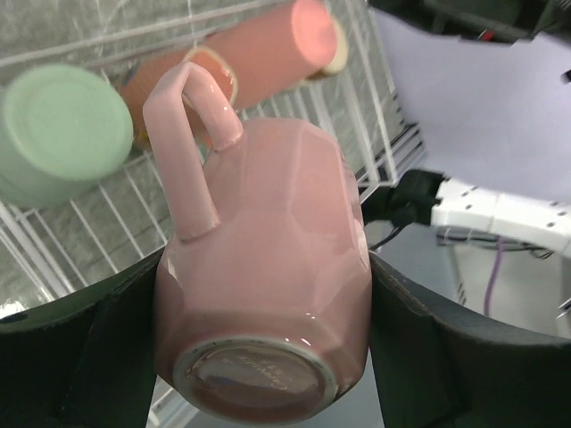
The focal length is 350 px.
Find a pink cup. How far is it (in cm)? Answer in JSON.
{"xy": [262, 293], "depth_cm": 8.9}
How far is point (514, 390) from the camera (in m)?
0.05
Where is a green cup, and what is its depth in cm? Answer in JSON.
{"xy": [66, 125], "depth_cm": 17.7}
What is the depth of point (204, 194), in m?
0.10
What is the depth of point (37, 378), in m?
0.07
